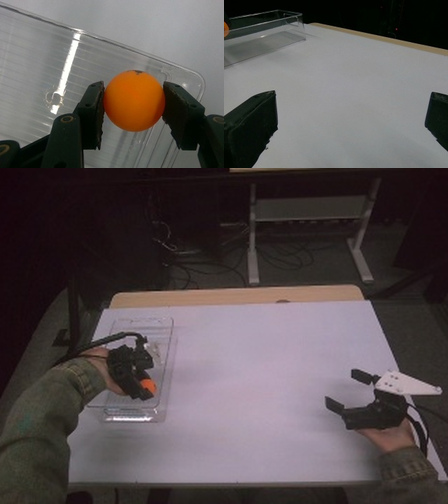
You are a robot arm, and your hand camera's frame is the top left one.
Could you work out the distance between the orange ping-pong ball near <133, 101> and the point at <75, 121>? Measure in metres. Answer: 0.029 meters
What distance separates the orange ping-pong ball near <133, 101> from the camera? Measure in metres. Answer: 0.076 meters
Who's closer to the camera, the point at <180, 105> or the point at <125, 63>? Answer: The point at <180, 105>
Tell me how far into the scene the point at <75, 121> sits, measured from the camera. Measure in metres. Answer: 0.066 meters
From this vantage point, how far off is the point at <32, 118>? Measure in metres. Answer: 0.209 meters
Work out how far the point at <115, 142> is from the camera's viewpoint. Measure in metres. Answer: 0.200 meters
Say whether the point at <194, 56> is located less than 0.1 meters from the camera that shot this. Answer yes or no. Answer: No
